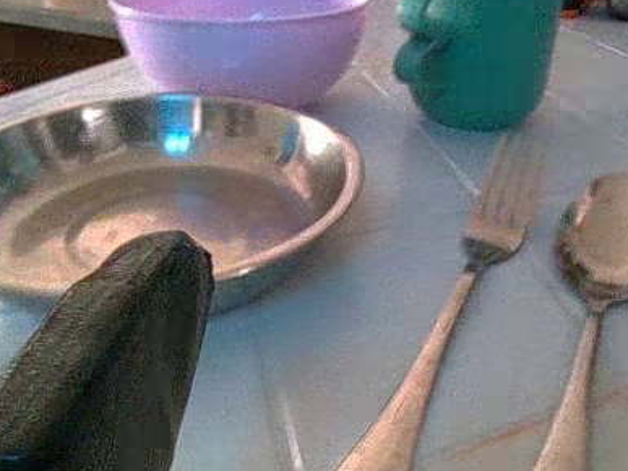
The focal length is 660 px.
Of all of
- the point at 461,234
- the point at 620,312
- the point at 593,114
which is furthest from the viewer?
the point at 593,114

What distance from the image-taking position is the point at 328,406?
0.18m

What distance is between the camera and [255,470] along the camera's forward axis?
0.529ft

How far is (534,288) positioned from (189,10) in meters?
0.29

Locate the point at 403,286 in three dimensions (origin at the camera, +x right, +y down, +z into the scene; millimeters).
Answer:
(31, 18, 227)

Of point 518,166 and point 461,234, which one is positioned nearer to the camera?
point 461,234

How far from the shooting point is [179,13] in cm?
40.3

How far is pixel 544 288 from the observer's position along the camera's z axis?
0.23 m

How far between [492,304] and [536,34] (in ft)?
0.53

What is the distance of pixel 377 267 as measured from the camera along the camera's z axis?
23.7 centimetres

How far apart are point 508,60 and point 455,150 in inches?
1.99

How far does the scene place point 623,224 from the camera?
0.787 feet

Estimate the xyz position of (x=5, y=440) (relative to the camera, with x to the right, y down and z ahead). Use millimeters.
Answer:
(-26, 18, 58)

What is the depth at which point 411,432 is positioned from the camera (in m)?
0.17

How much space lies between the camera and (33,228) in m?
0.26

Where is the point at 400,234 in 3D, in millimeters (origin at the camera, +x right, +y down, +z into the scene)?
(34, 0, 256)

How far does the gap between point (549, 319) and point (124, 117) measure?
0.20 m

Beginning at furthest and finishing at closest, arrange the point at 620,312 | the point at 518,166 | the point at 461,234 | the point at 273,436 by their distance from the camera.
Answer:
the point at 518,166 > the point at 461,234 > the point at 620,312 > the point at 273,436

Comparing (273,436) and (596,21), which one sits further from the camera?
(596,21)

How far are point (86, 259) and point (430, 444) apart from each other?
14.6cm

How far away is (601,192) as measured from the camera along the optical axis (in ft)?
0.84

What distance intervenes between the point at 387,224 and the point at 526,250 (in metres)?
0.06

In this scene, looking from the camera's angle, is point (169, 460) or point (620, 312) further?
point (620, 312)
